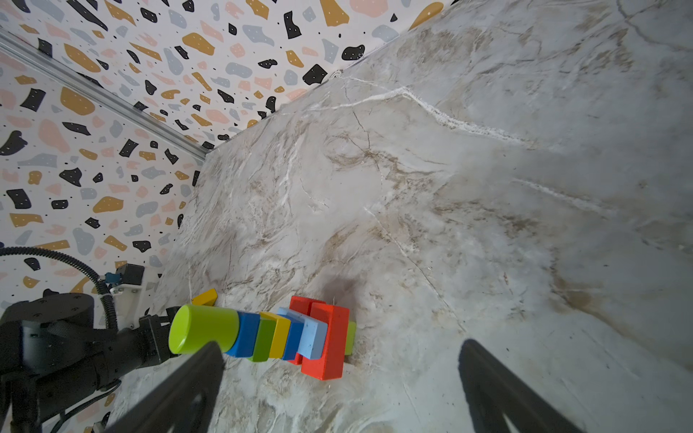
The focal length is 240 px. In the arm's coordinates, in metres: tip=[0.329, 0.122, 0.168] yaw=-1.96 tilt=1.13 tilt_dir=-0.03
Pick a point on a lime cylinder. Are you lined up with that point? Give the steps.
Lime cylinder: pixel (200, 323)
Spot straight below the gripper: (451, 361)
Offset right in the image ≈ -0.120 m
Offset up in the image ≈ 0.021 m
Image right, in the arm's axes = (cos(yaw), sin(yaw)) = (cos(-1.96), sin(-1.96)) = (-0.379, -0.925)
Image up, in the arm's axes = (-sin(yaw), cos(yaw)) = (0.925, -0.379)
Move = offset right × image right + offset up × image up = -0.120 × (-0.379, -0.925) + 0.021 × (0.925, -0.379) = (0.065, 0.103) m
Target = tip + move = (0.329, 0.122) + (0.065, 0.103) = (0.394, 0.225) m
Length of the move = √(0.065² + 0.103²) = 0.122 m
Lined up (within 0.02 m)? 0.122 ≥ 0.02, so no
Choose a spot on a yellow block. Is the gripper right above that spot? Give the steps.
Yellow block: pixel (278, 348)
Spot straight below the gripper: (451, 361)
Offset right in the image ≈ -0.119 m
Offset up in the image ≈ 0.011 m
Image right, in the arm's axes = (cos(yaw), sin(yaw)) = (cos(-1.96), sin(-1.96)) = (-0.379, -0.925)
Image up, in the arm's axes = (-sin(yaw), cos(yaw)) = (0.925, -0.379)
Move = offset right × image right + offset up × image up = -0.119 × (-0.379, -0.925) + 0.011 × (0.925, -0.379) = (0.055, 0.106) m
Target = tip + move = (0.329, 0.122) + (0.055, 0.106) = (0.384, 0.228) m
Length of the move = √(0.055² + 0.106²) = 0.119 m
Lined up (within 0.02 m)? 0.119 ≥ 0.02, so no
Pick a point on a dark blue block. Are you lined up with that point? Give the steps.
Dark blue block: pixel (297, 327)
Spot straight below the gripper: (451, 361)
Offset right in the image ≈ -0.112 m
Offset up in the image ≈ 0.028 m
Image right, in the arm's axes = (cos(yaw), sin(yaw)) = (cos(-1.96), sin(-1.96)) = (-0.379, -0.925)
Image up, in the arm's axes = (-sin(yaw), cos(yaw)) = (0.925, -0.379)
Move = offset right × image right + offset up × image up = -0.112 × (-0.379, -0.925) + 0.028 × (0.925, -0.379) = (0.068, 0.093) m
Target = tip + move = (0.329, 0.122) + (0.068, 0.093) = (0.397, 0.215) m
Length of the move = √(0.068² + 0.093²) = 0.115 m
Lined up (within 0.02 m)? 0.115 ≥ 0.02, so no
